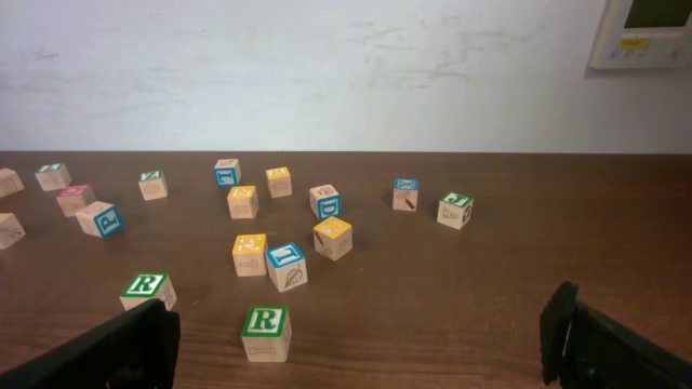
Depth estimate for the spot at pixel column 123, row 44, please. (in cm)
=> 56.5 centimeters.
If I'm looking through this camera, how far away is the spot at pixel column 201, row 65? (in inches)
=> 22.6 inches.
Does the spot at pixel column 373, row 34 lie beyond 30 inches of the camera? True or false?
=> False.
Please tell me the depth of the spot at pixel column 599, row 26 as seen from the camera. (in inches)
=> 20.1 inches.
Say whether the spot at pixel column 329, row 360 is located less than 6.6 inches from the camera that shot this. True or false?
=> False.
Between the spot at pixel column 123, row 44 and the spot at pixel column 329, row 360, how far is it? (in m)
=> 0.586 meters.
